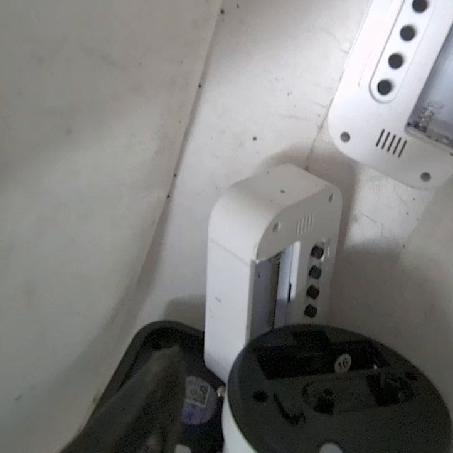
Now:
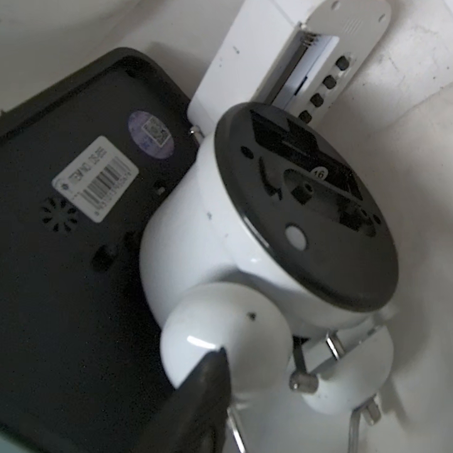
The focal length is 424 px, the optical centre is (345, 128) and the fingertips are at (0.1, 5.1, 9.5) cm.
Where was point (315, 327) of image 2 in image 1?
out of view
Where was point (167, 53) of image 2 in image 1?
[182, 305]
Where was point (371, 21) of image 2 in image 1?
[322, 207]
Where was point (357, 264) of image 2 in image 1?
[403, 441]
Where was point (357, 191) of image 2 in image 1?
[383, 360]
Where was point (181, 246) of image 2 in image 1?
out of view
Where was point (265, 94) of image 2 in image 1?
[261, 323]
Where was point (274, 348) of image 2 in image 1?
out of view
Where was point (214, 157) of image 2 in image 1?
[233, 420]
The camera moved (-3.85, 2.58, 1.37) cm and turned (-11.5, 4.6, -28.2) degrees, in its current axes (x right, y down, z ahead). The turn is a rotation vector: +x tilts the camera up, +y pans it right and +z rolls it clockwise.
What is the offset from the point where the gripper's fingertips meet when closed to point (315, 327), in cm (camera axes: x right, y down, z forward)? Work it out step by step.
Same point in image 1: out of view, so can't triangulate
Estimated depth ≈ 12.9 cm
Right of the camera ≈ -0.9 cm
Down from the camera ≈ 5.7 cm
From the fingertips = (right, down, depth) - fingertips = (-0.9, 5.7, 12.9) - (0.1, 5.1, 9.5) = (-1.0, 0.6, 3.4) cm
Would closing now pinch that exact spot? no
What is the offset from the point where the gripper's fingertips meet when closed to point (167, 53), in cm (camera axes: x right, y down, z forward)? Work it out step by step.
Same point in image 1: (182, 305)
Lens distortion: small, but non-square pixels can throw off triangulation
Estimated depth ≈ 21.2 cm
Right of the camera ≈ -8.9 cm
Down from the camera ≈ -3.5 cm
From the fingertips = (right, down, depth) - fingertips = (-8.9, -3.5, 21.2) - (0.1, 5.1, 9.5) = (-9.0, -8.6, 11.7) cm
Would closing now pinch that exact spot? no
